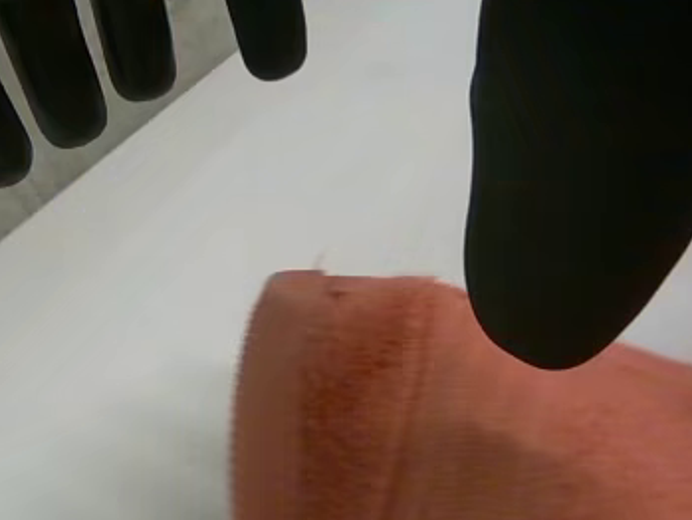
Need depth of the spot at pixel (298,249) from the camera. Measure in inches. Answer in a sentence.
It's 14.0 inches away.
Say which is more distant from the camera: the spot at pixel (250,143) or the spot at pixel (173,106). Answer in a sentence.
The spot at pixel (173,106) is farther.
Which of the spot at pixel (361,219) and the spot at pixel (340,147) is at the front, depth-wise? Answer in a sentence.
The spot at pixel (361,219) sits closer.
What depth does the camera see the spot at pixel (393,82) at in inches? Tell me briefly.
Close to 18.6 inches.
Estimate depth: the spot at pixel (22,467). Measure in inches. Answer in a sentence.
That's 12.1 inches.
